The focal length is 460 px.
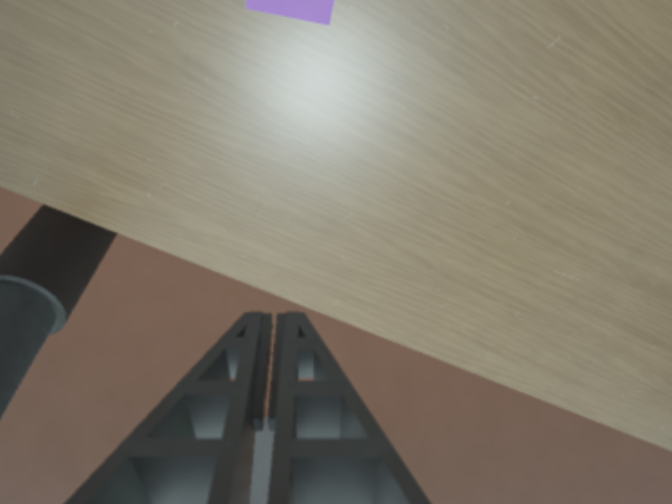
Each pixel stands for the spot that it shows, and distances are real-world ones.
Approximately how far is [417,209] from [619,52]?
0.178 meters

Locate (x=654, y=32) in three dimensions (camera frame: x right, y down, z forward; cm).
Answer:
(21.0, -14.6, 31.1)

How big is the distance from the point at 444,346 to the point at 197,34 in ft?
1.298

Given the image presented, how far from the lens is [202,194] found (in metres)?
0.388

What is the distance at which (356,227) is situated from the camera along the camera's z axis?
0.414 m

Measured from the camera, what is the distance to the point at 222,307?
169.4 centimetres

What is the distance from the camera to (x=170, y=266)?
155.8cm

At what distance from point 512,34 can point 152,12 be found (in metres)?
0.240

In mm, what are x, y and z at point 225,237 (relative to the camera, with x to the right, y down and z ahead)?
(-101, -13, 419)

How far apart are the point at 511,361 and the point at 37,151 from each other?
1.696 feet

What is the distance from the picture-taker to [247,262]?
439 mm

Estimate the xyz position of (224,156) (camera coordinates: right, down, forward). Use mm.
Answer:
(-90, -77, 365)

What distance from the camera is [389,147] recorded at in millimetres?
363

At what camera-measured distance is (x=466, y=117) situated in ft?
1.141

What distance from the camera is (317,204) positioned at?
15.62 inches

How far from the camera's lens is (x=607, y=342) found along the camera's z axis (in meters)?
0.521
